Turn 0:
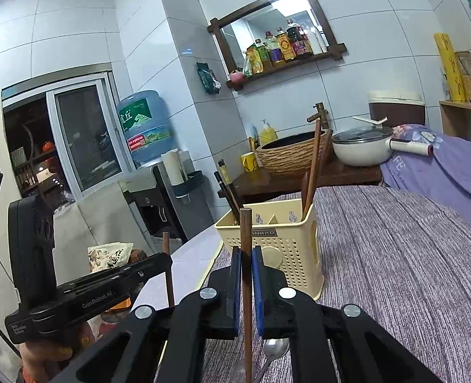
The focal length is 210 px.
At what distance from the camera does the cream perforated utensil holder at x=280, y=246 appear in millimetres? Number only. 270
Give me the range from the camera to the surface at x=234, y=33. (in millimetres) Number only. 1126
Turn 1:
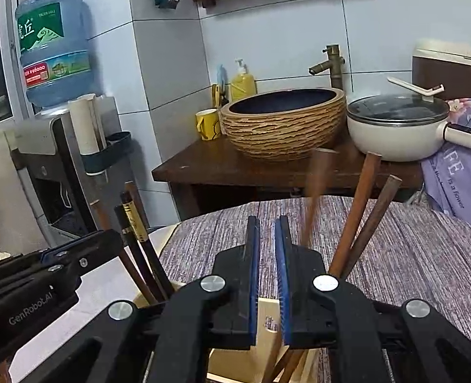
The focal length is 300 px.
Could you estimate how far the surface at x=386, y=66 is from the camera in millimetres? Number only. 904
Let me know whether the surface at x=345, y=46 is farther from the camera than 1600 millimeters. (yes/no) No
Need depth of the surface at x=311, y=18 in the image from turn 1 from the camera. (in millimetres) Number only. 931
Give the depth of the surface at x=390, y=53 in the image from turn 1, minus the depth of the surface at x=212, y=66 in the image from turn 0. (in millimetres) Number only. -293
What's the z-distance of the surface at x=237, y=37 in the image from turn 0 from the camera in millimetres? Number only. 1131
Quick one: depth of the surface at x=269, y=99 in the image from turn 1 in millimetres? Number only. 1025
